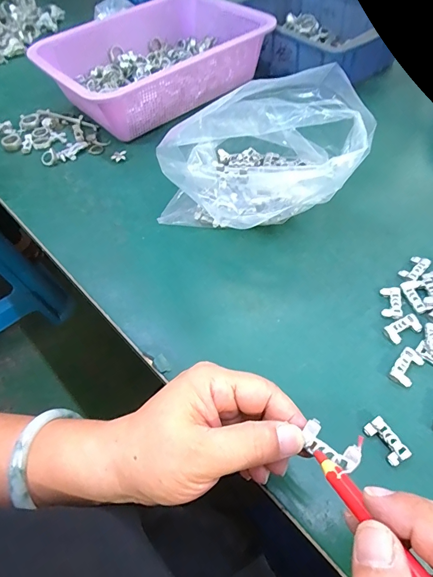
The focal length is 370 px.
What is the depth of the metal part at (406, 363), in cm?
28.9
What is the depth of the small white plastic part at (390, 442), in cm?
25.7
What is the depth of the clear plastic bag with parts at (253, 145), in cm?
36.5
